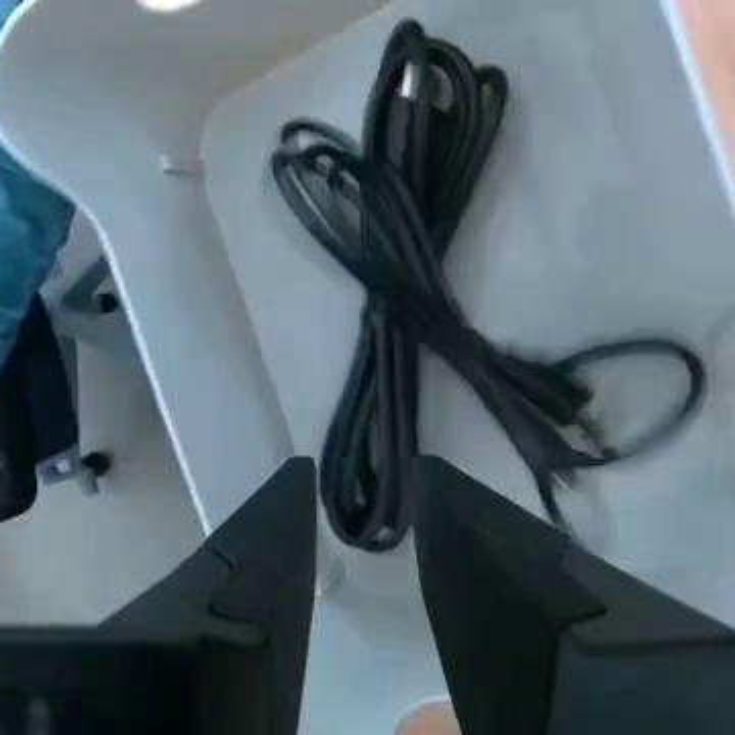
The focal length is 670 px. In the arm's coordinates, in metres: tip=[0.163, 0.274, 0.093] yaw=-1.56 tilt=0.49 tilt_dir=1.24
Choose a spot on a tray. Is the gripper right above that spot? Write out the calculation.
Tray: at (719, 307)
Going straight down, the gripper lands at: (485, 376)
Gap right in the picture ≈ 0.056 m
Gap up in the picture ≈ 0.021 m
Picture right, in the arm's axes = (cos(yaw), sin(yaw)) = (cos(-1.56), sin(-1.56)) = (0.011, -1.000)
Picture up, in the arm's axes = (-sin(yaw), cos(yaw)) = (1.000, 0.011)
Move = gap right × picture right + gap up × picture up = 0.056 × (0.011, -1.000) + 0.021 × (1.000, 0.011) = (0.022, -0.056) m
Goal = tip + move = (0.163, 0.274) + (0.022, -0.056) = (0.185, 0.218) m
Distance to move = √(0.022² + (-0.056)²) = 0.060 m
Lined up (within 0.02 m)? 0.060 ≥ 0.02, so no
